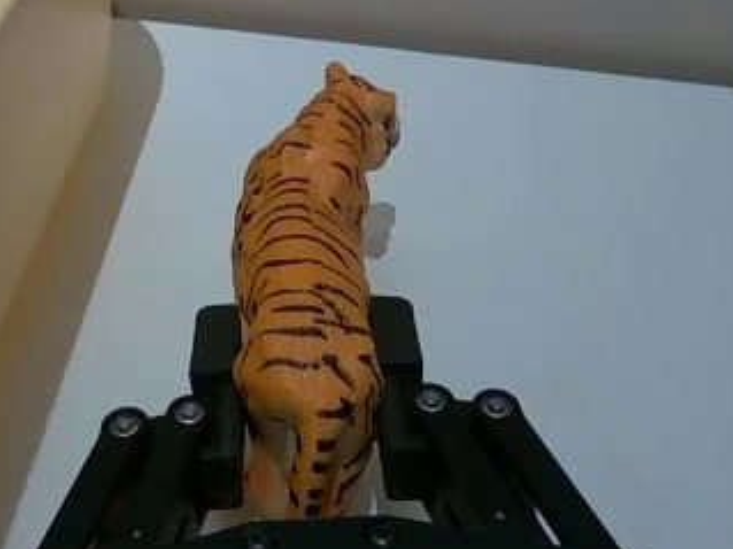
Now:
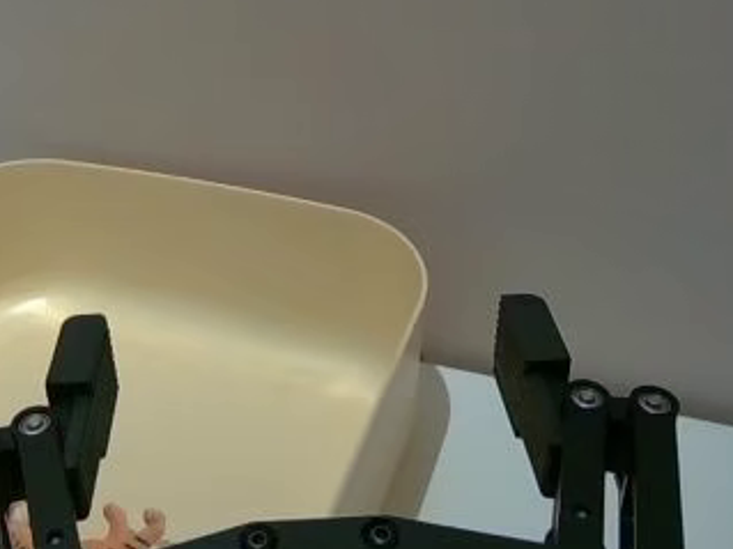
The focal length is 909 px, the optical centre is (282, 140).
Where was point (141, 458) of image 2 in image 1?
out of view
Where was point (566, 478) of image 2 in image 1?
on the gripper
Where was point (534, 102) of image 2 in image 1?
out of view
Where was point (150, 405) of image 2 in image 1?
out of view
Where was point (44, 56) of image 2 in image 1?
out of view
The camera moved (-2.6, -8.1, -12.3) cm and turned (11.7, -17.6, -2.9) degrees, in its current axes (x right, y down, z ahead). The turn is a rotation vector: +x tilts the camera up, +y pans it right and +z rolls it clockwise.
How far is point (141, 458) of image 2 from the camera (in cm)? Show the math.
In image 1: out of view, so can't triangulate
Depth by eye ≈ 38.5 cm
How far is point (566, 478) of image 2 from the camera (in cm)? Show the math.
In image 1: it moves with the camera, so can't triangulate
Depth by eye ≈ 14.0 cm
